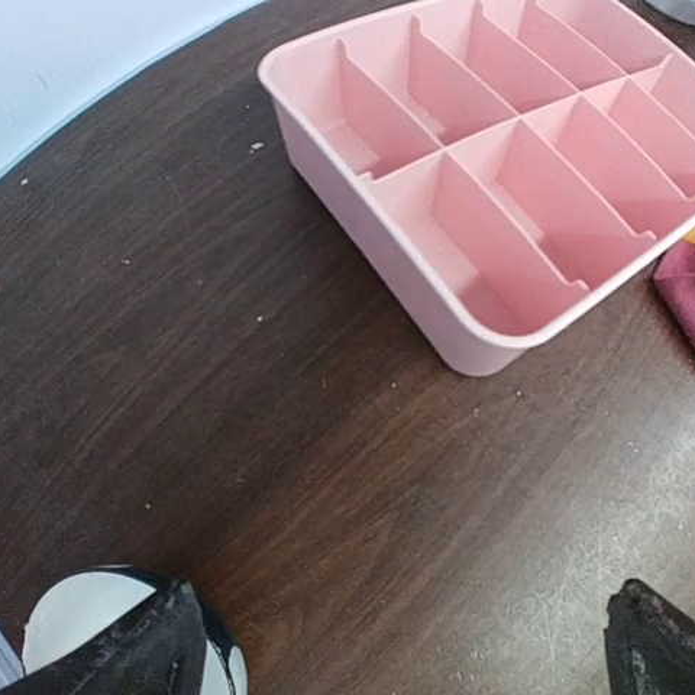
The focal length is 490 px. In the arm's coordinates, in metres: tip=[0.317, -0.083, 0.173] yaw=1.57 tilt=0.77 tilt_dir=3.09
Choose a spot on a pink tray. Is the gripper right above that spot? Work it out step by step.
Pink tray: pixel (511, 152)
Going straight down, the gripper lands at: (392, 562)
Error right in the image ~ 0.072 m
Error up in the image ~ 0.236 m
Image right, in the arm's axes = (cos(yaw), sin(yaw)) = (cos(1.57), sin(1.57)) = (0.001, 1.000)
Image up, in the arm's axes = (-sin(yaw), cos(yaw)) = (-1.000, 0.001)
Move = error right * image right + error up * image up = 0.072 * (0.001, 1.000) + 0.236 * (-1.000, 0.001) = (-0.236, 0.072) m
Target = tip + move = (0.317, -0.083) + (-0.236, 0.072) = (0.081, -0.011) m
Length of the move = sqrt((-0.236)**2 + 0.072**2) = 0.247 m
Lined up (within 0.02 m)? 0.247 >= 0.02, so no
